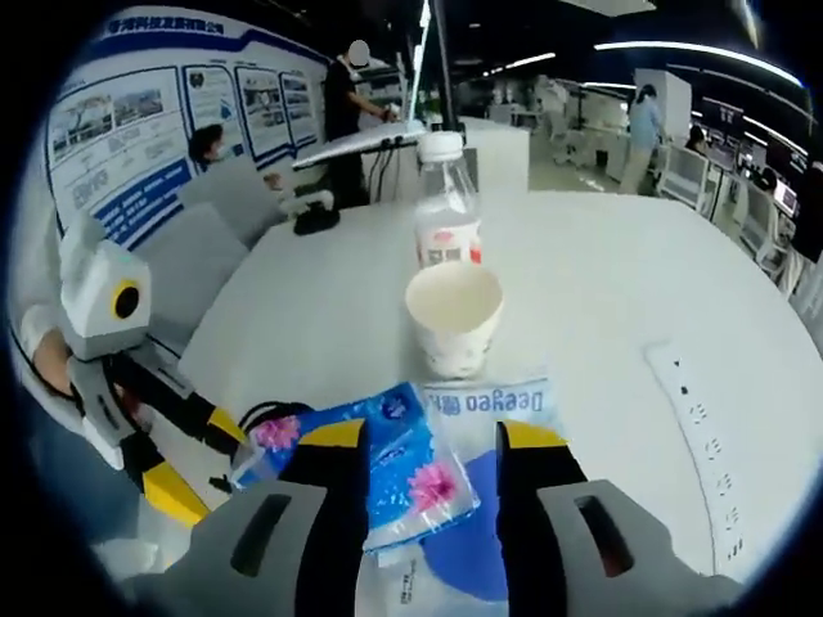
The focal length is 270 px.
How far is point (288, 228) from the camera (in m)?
0.533
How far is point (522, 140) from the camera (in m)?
1.591
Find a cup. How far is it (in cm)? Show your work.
Position in the image: (453, 296)
Edges: (442, 264), (479, 371)
Apparent size = sqrt((479 - 442)^2 + (371 - 264)^2) = 113 px
Actual size: about 8.6 cm
Depth = focal length * actual size / apparent size = 270 * 8.6 / 113 = 20.5 cm
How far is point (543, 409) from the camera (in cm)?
17.4
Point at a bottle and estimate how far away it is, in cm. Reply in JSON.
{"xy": [446, 217], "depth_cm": 19.1}
